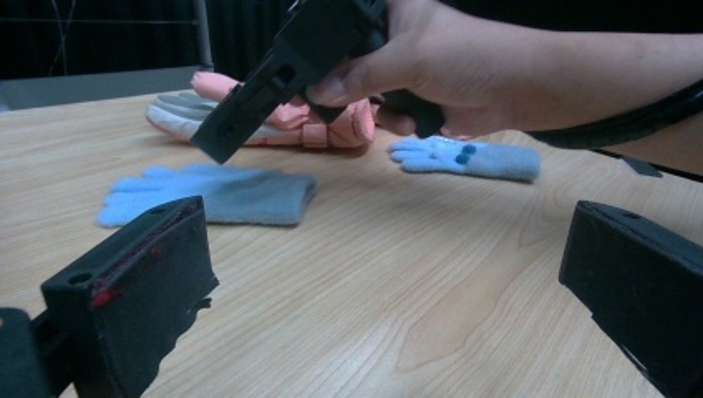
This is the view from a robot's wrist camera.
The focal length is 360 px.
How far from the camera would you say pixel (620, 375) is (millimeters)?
152 mm or so.
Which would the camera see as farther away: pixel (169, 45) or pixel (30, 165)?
Pixel (169, 45) is further away.
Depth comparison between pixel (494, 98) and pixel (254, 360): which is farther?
I think pixel (494, 98).
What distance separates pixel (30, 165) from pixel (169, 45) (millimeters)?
Around 1060 mm, point to point.
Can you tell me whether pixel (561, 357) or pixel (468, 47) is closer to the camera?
Pixel (561, 357) is the nearer one.
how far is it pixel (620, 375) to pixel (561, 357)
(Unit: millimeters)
Around 23 mm.
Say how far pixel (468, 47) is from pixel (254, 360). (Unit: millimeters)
roughly 181 mm
